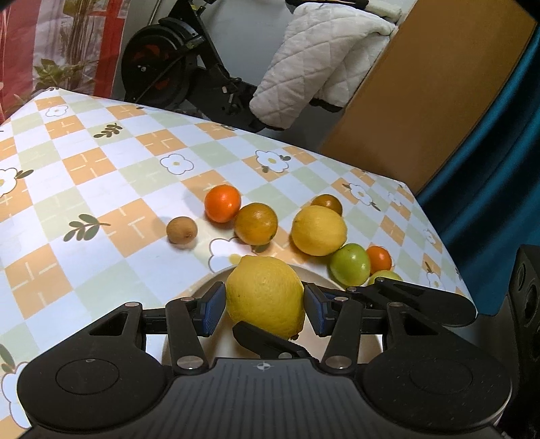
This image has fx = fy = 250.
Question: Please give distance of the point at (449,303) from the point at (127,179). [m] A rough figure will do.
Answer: 0.32m

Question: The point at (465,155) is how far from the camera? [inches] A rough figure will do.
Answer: Around 20in.

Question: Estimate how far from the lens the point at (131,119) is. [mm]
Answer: The camera is 324mm from the point at (131,119).

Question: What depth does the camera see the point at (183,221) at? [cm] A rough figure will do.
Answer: Somewhere near 22cm.

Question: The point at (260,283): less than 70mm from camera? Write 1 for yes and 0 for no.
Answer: 0

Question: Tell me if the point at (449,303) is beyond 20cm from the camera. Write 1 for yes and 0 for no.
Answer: 0

